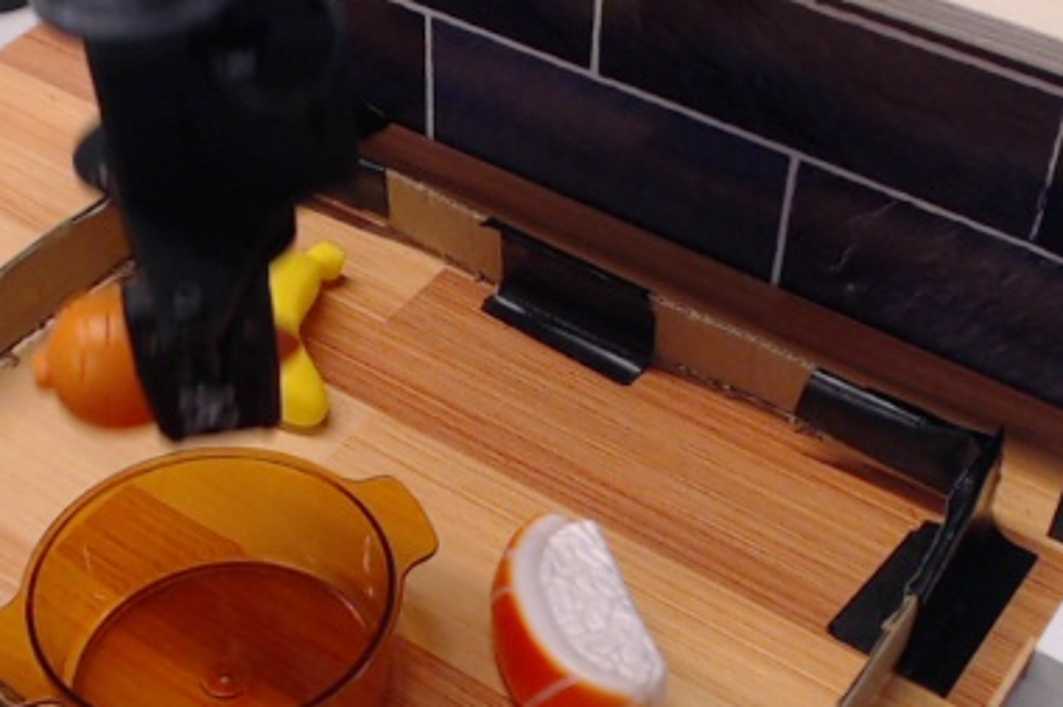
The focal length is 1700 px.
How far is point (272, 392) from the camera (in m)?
0.346
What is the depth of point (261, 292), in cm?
33.4
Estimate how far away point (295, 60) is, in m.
0.307
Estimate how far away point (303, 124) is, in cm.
31.7
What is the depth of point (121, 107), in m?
0.309
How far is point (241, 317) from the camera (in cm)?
32.8
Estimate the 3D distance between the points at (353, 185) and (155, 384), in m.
0.056
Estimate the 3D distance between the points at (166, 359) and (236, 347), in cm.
1.4
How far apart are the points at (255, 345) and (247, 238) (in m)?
0.023
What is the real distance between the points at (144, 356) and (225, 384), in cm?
2.1
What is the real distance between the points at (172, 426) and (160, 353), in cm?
2.4
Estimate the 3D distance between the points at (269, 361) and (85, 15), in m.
0.078
